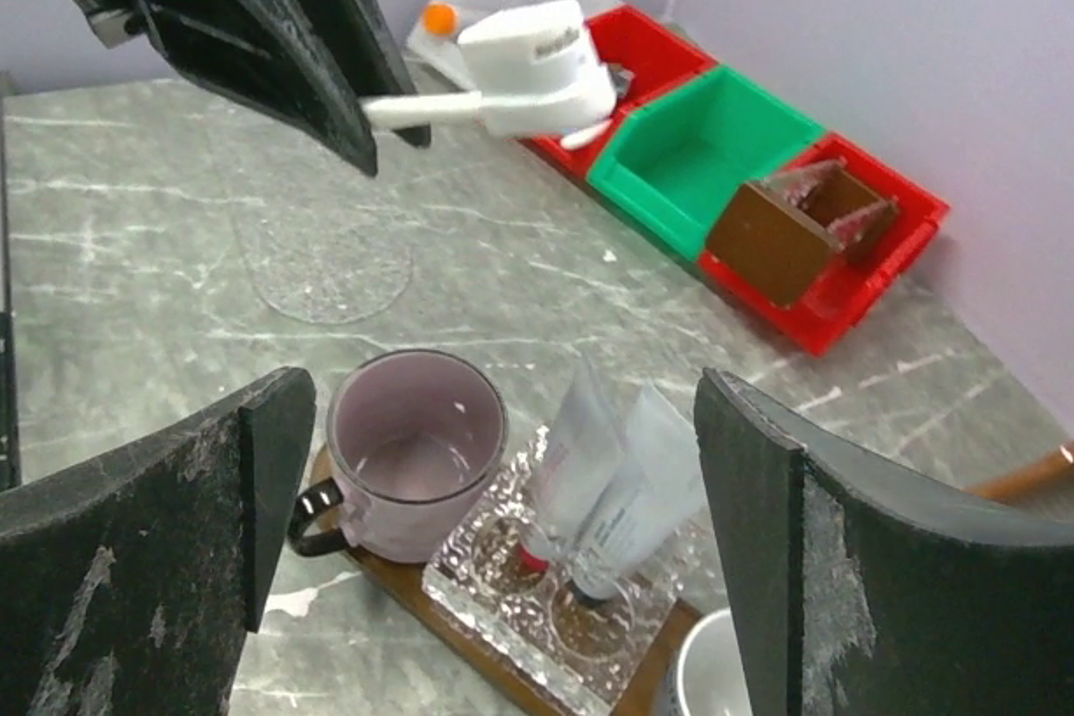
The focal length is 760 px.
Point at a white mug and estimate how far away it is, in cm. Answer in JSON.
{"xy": [706, 655], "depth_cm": 35.6}
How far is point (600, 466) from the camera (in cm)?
32.4
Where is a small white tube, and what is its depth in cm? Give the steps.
Location: (650, 501)
Edges: (607, 489), (683, 519)
Apparent span = √((683 - 607)² + (519 - 489)²) = 82 px
Actual span ≈ 3.6 cm
Depth = focal length · actual span / apparent span = 760 · 3.6 / 82 = 33.4 cm
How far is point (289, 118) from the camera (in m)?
0.224
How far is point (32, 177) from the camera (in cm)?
59.3
